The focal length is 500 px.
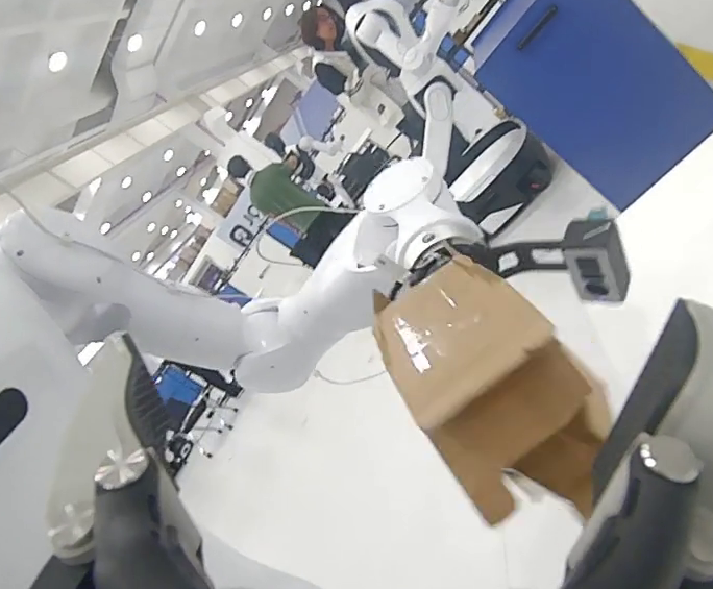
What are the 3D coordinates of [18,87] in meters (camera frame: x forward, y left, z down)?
(4.897, 3.299, -2.049)

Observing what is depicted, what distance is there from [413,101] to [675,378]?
2830 mm

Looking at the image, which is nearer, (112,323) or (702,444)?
(702,444)

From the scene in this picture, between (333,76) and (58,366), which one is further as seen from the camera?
(333,76)

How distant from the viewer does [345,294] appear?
0.493m

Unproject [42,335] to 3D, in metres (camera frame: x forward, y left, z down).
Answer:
(0.359, 0.223, 0.029)

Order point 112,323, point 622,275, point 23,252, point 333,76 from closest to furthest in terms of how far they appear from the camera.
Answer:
point 622,275 → point 23,252 → point 112,323 → point 333,76

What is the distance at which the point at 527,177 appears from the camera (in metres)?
3.048

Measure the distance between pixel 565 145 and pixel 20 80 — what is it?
5415 mm

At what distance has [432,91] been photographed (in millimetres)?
2644

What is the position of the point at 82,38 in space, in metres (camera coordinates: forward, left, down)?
(5.118, 2.768, -2.637)

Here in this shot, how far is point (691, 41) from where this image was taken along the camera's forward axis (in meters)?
2.201

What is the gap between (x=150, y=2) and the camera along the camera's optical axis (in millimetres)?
5581

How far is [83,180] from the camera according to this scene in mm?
5685

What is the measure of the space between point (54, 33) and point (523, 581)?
588.3cm

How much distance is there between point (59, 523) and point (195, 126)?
6748 millimetres

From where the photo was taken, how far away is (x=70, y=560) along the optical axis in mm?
79

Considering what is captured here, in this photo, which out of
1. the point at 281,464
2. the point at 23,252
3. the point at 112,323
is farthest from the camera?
the point at 281,464

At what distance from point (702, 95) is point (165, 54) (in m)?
6.269

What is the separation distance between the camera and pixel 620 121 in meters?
1.446

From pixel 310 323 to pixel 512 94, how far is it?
122.5 cm

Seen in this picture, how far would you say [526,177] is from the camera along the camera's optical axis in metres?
3.048

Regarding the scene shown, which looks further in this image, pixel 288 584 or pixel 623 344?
pixel 623 344
